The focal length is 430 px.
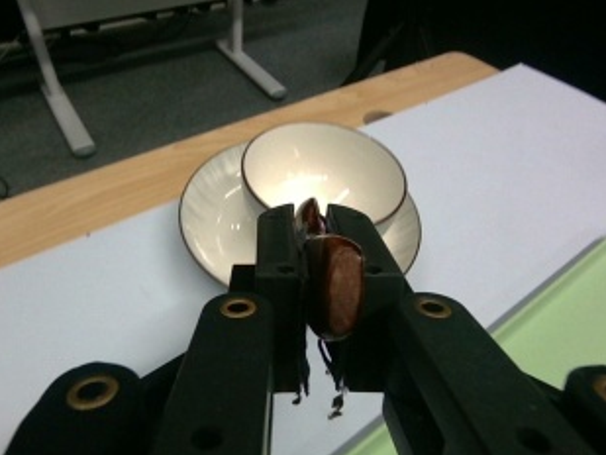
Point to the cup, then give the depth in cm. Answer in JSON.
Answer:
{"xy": [324, 169], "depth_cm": 33.4}

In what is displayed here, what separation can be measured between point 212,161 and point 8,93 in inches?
63.34

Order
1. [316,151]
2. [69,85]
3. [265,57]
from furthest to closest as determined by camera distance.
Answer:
[265,57], [69,85], [316,151]

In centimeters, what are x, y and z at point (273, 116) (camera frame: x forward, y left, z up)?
(49.5, 3.5, 12.9)

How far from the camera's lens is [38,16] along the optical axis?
1332 millimetres

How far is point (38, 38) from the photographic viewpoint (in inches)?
52.23

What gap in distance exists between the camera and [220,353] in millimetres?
62

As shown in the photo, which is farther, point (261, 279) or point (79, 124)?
point (79, 124)

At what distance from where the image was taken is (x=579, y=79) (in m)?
1.045

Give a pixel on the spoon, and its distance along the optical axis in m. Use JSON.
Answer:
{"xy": [334, 287], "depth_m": 0.079}

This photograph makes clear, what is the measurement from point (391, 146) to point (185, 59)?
161.0 centimetres

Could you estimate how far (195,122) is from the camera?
1496mm

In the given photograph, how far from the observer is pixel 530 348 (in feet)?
0.981

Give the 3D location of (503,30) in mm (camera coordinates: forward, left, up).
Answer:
(1192, -540, 535)

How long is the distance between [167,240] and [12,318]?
0.383ft

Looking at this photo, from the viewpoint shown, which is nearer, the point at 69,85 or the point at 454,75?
the point at 454,75

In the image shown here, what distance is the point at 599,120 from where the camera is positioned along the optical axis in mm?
527

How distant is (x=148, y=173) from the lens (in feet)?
1.325

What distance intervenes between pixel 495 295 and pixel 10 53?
2.070 metres
